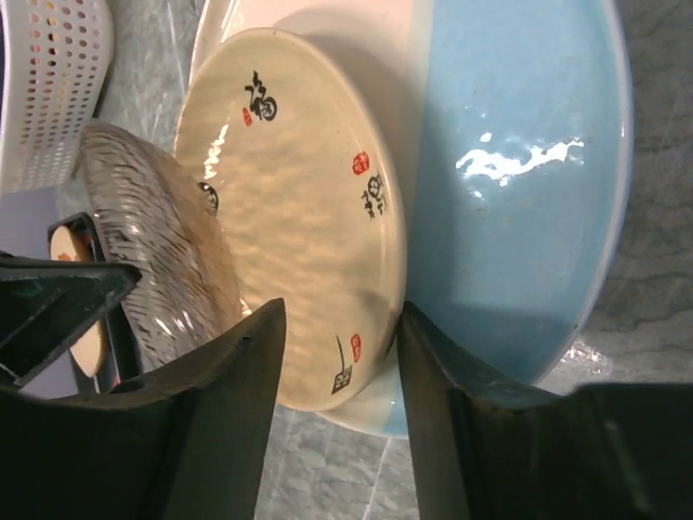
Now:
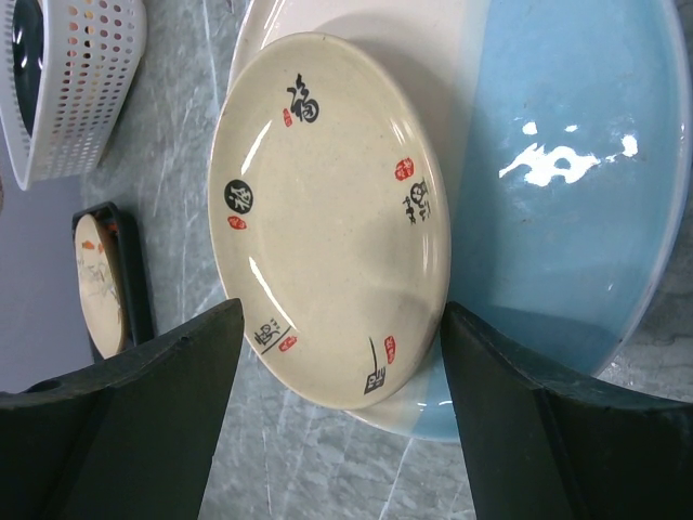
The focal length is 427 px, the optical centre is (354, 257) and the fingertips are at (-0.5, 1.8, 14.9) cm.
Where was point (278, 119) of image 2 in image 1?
[238, 119]
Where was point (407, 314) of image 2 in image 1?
[370, 311]
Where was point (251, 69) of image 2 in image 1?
[207, 68]
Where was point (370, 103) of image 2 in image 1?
[325, 98]
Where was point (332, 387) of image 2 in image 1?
[303, 388]
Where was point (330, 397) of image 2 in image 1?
[301, 398]
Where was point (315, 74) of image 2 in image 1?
[270, 71]
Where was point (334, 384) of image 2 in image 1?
[304, 385]
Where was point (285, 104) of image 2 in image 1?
[244, 103]
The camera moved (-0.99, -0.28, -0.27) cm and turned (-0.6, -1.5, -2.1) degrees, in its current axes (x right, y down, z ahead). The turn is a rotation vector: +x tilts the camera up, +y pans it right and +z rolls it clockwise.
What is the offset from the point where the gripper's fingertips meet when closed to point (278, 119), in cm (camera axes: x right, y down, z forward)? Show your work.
Match in image 1: (238, 119)
Lens distortion: small
Without the rotation = (238, 119) rotated by (0.6, 1.5, 2.1) degrees = (255, 111)
Parallax in x = 255 - 278 = -23 px
Pixels from centre = 255 - 354 = -99 px
Depth = (focal length * move right - pixels from centre * move ahead) / parallax = (427 * (-0.99) - (-99) * (-0.27)) / (-23) = (-422.73 - 26.73) / (-23) = -449.46 / (-23) = 19.5 cm
Right of the camera = (x - centre x) * depth / focal length = (278 - 354) * 19.5 / 427 = -3.5 cm
Down from the camera = (y - centre y) * depth / focal length = (119 - 257) * 19.5 / 427 = -6.3 cm
Offset = (right, down, depth) - fingertips = (-3.5, -6.3, 19.5) - (-0.5, 1.8, 14.9) = (-3.0, -8.1, 4.6) cm
Is that point where the fingertips would close? no
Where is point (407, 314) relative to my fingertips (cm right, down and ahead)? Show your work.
Match in image 1: (370, 311)
Lens distortion: small
Without the rotation = (370, 311) rotated by (0.6, 1.5, 2.1) degrees = (379, 307)
Parallax in x = 379 - 407 = -28 px
Pixels from centre = 379 - 354 = 25 px
Depth = (focal length * move right - pixels from centre * move ahead) / parallax = (427 * (-0.99) - 25 * (-0.27)) / (-28) = (-422.73 - (-6.75)) / (-28) = -415.98 / (-28) = 14.9 cm
Right of the camera = (x - centre x) * depth / focal length = (407 - 354) * 14.9 / 427 = 1.8 cm
Down from the camera = (y - centre y) * depth / focal length = (314 - 257) * 14.9 / 427 = 2.0 cm
Offset = (right, down, depth) - fingertips = (1.8, 2.0, 14.9) - (-0.5, 1.8, 14.9) = (2.3, 0.2, 0.0) cm
Is that point where the fingertips would close? maybe
